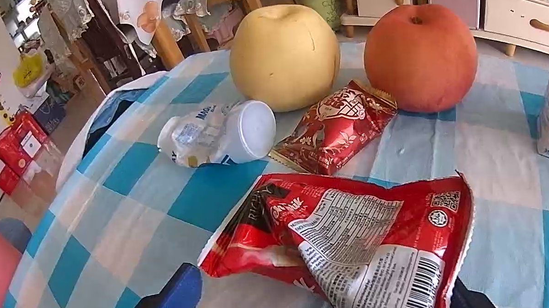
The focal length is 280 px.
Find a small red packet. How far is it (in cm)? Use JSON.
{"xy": [336, 133], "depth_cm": 15.2}
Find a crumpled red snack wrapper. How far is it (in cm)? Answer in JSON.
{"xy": [347, 245], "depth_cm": 10.4}
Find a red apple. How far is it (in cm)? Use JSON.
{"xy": [421, 60], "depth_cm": 14.0}
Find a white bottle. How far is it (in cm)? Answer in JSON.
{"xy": [218, 135], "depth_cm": 16.9}
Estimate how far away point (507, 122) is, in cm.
15.8
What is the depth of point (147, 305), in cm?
7.3
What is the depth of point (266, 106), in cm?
17.4
